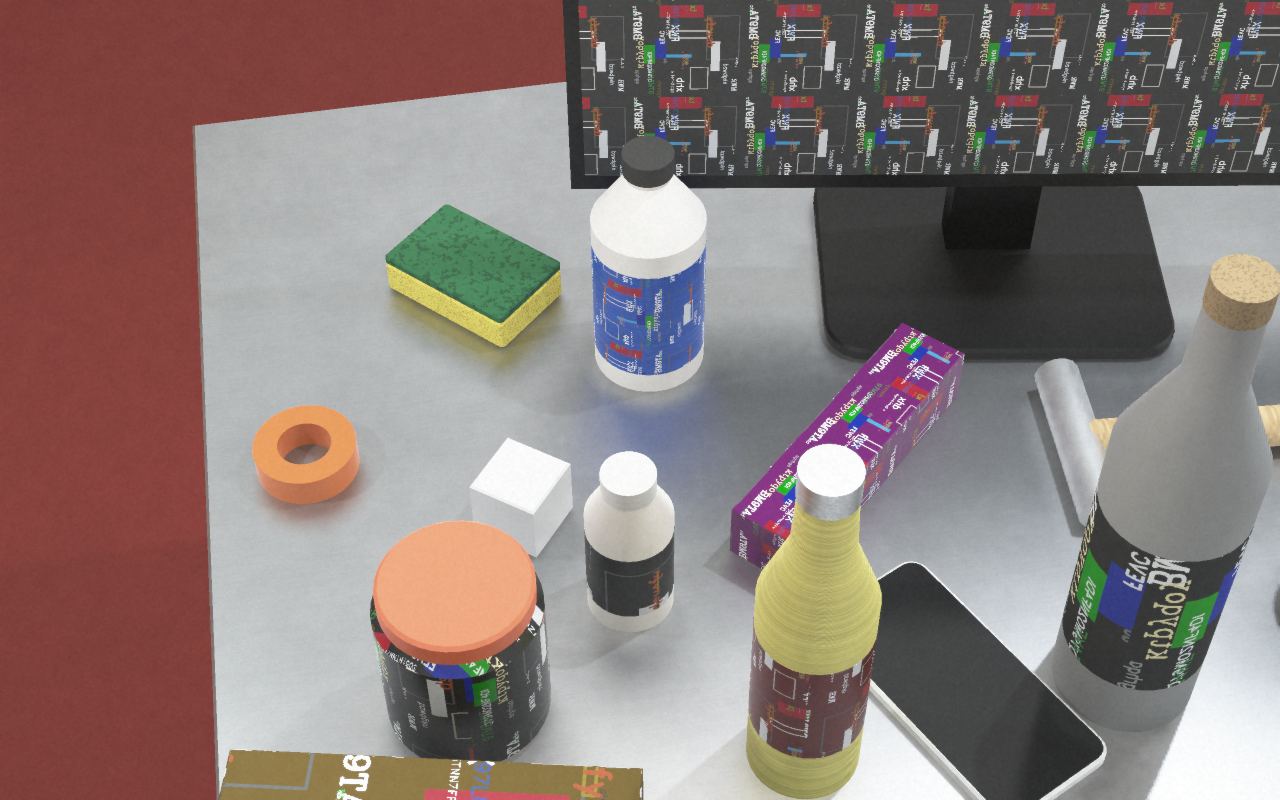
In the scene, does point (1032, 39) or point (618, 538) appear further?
point (1032, 39)

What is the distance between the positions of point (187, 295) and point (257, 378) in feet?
3.12

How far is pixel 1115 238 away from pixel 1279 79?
0.536ft

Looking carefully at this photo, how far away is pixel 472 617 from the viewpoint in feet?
3.12

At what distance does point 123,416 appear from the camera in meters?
2.00

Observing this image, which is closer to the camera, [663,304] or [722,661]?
[722,661]

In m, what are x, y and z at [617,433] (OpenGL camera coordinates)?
(-0.014, -0.020, -1.175)

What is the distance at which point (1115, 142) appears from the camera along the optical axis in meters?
1.18

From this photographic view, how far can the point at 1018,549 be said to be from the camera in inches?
43.88

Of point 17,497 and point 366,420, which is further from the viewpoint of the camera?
point 17,497

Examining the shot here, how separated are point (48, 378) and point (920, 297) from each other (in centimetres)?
113.3

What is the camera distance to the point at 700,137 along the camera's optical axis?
1182 millimetres

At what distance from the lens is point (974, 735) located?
102.3cm

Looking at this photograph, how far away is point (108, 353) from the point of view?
206.1 cm

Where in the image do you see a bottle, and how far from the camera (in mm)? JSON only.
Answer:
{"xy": [1171, 517], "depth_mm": 901}

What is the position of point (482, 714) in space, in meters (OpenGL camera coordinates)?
(-0.079, -0.159, -0.979)

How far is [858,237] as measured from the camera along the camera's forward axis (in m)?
1.27

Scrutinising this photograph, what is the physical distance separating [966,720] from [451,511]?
32.0 centimetres
